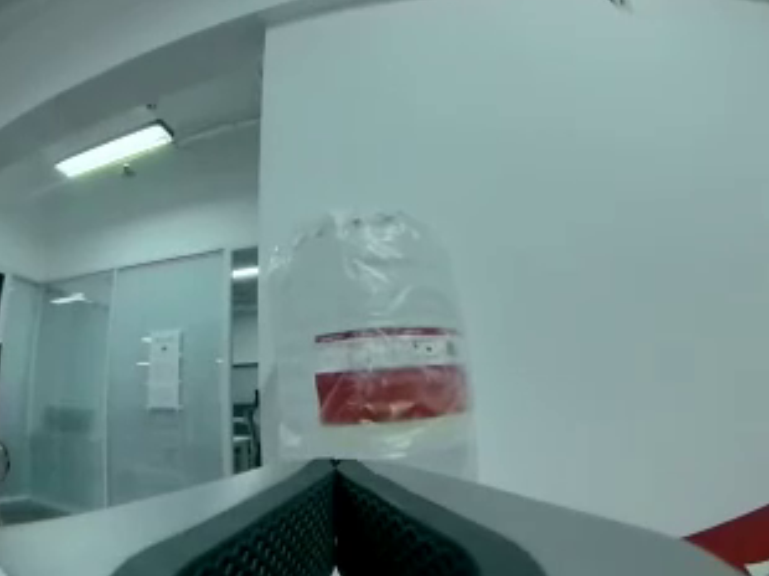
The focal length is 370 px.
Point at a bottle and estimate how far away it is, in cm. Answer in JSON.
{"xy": [385, 348], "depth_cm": 37.8}
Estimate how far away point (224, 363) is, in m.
2.694
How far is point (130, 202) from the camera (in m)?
3.312
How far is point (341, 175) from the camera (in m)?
0.780
